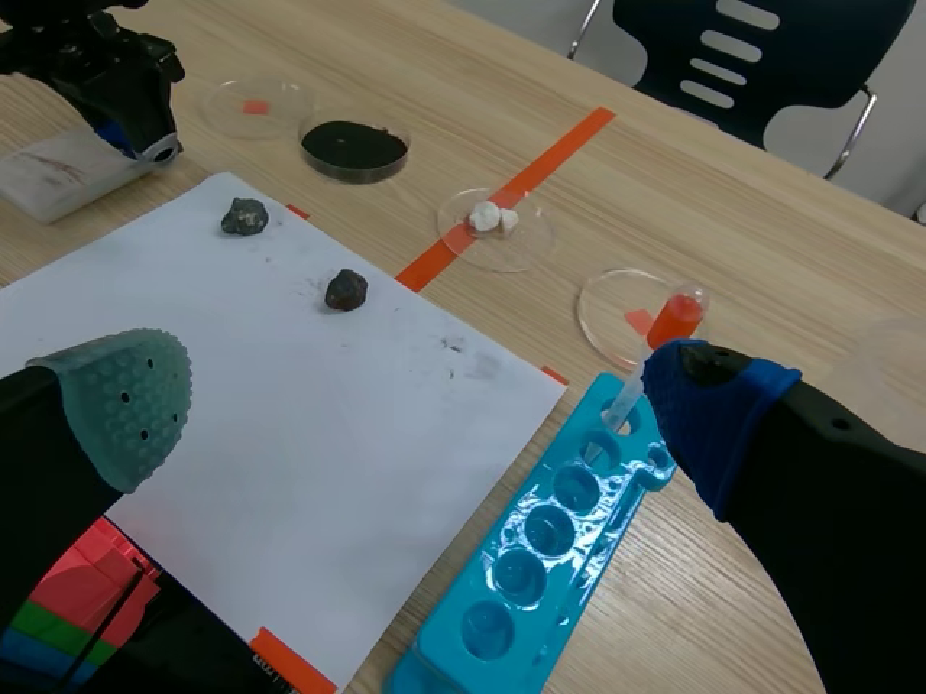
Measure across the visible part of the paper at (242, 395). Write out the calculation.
Physical size: about 20.7 cm
Endpoints: (134, 540), (350, 252)
Size in the image = sqrt((350 - 134)^2 + (540 - 252)^2) = 360 px
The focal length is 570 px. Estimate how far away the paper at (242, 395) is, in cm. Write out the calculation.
Distance from the camera = focal length * physical size / size in the image = 570 * 20.7 / 360 = 32.8 cm
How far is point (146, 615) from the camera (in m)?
0.231
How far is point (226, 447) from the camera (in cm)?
28.5
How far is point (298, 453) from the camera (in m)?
0.288
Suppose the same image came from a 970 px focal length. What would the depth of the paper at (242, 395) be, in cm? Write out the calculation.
Distance from the camera = focal length * physical size / size in the image = 970 * 20.7 / 360 = 55.8 cm
